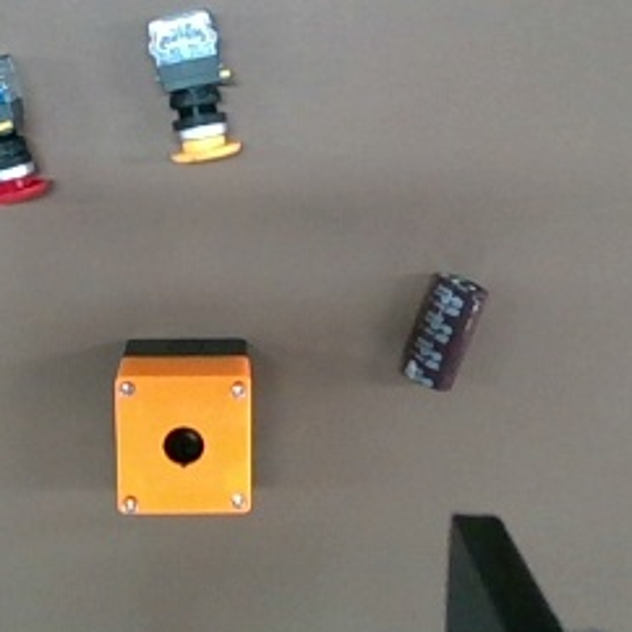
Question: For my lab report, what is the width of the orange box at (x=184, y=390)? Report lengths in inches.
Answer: about 2.8 in

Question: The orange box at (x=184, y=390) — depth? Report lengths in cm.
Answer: about 53.8 cm

